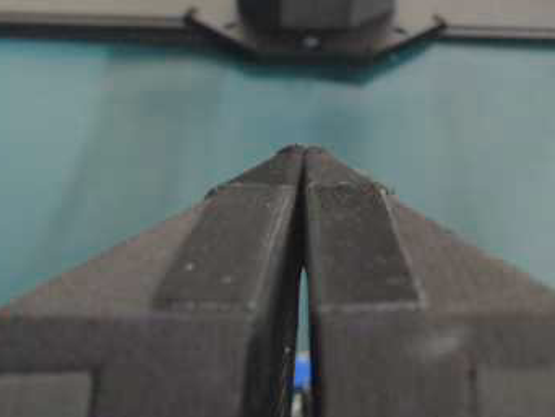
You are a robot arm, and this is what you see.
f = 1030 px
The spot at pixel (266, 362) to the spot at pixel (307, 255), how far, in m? 0.013 m
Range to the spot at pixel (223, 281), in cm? 7.7 cm
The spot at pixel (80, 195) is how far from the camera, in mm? 604 mm
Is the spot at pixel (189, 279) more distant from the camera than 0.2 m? nope
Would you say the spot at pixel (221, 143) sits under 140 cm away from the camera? yep
